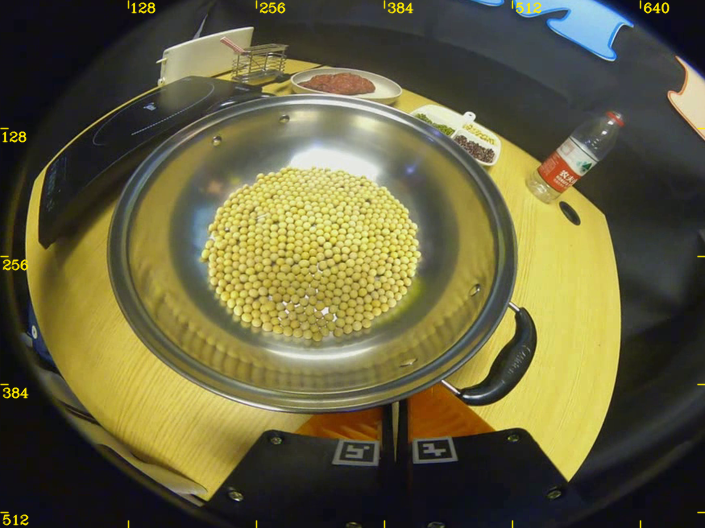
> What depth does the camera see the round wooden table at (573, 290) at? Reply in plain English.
The depth is 238 mm.
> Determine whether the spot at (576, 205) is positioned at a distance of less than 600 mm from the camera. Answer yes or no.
Yes.
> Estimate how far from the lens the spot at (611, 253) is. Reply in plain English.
301 mm, roughly.
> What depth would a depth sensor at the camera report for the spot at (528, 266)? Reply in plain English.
Roughly 246 mm.
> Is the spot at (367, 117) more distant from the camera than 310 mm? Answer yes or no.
No.
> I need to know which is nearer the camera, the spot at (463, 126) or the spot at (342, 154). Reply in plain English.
Should be the spot at (342, 154).
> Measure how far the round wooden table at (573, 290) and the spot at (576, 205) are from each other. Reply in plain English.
It comes to 252 mm.
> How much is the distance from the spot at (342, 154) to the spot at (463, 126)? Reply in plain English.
approx 302 mm
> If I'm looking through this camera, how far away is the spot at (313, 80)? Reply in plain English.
370 mm, roughly.
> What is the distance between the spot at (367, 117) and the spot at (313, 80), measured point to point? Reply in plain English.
Approximately 313 mm.
